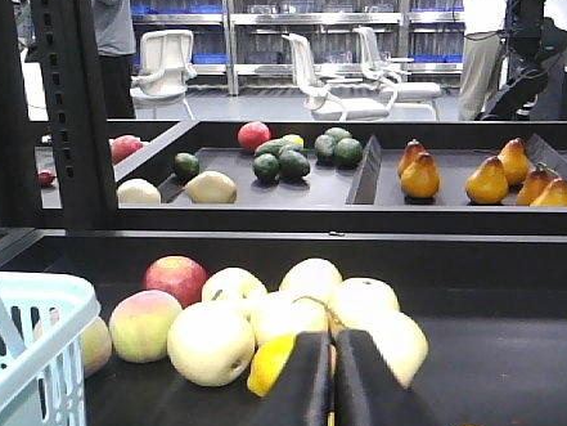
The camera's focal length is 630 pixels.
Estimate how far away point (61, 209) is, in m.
0.98
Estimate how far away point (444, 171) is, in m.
1.42
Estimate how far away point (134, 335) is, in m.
0.67
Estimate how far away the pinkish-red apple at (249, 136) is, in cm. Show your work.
True size: about 8.3 cm
Opposite edges: (239, 144), (266, 125)
Size in the image = sqrt((266 - 239)^2 + (144 - 125)^2) = 33 px
Distance = focal length * true size / size in the image = 630 * 8.3 / 33 = 158.5 cm
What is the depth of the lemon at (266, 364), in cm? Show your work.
True size: about 5.6 cm
Opposite edges: (253, 391), (281, 336)
Size in the image = sqrt((281 - 253)^2 + (391 - 336)^2) = 62 px
Distance = focal length * true size / size in the image = 630 * 5.6 / 62 = 56.9 cm
